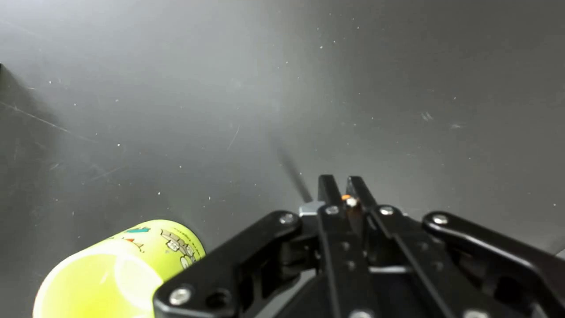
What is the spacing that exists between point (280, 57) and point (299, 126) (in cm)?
6.5

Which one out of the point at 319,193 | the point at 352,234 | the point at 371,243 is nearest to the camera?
the point at 352,234

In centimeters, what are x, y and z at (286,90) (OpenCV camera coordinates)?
(0.2, -6.4, 29.3)

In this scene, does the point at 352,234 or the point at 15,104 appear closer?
the point at 352,234

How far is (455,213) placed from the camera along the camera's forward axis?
299mm

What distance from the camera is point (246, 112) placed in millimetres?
293

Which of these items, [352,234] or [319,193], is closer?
[352,234]

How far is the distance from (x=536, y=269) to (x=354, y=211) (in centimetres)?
7.1

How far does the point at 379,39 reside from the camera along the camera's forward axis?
29.3cm

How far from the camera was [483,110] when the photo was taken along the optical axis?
0.972 ft

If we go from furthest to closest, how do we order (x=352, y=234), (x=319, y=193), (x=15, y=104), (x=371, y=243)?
1. (x=15, y=104)
2. (x=319, y=193)
3. (x=371, y=243)
4. (x=352, y=234)

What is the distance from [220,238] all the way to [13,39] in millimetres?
256

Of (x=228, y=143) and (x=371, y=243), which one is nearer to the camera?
(x=371, y=243)

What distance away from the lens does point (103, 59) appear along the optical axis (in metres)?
0.290

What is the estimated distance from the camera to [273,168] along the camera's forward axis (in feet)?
0.968

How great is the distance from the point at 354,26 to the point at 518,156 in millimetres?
192

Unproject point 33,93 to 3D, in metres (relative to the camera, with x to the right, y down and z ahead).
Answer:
(-0.225, -0.060, 0.290)

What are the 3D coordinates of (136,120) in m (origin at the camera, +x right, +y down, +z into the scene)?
(-0.134, -0.036, 0.292)

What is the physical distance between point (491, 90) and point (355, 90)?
0.407 ft

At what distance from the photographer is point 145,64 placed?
0.953 ft

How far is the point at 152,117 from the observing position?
0.292 metres

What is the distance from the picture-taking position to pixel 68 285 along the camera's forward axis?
8.00 inches

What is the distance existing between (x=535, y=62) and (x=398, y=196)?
174mm
